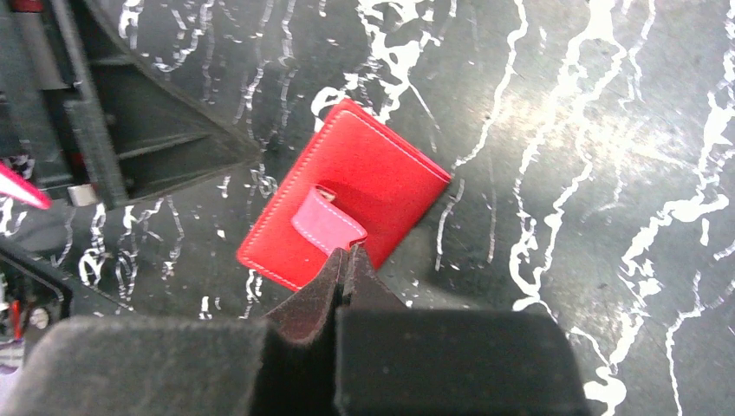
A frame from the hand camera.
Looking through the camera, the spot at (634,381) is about 18.7cm away.
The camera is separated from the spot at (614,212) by 18.4cm.
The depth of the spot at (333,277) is 10.7cm.
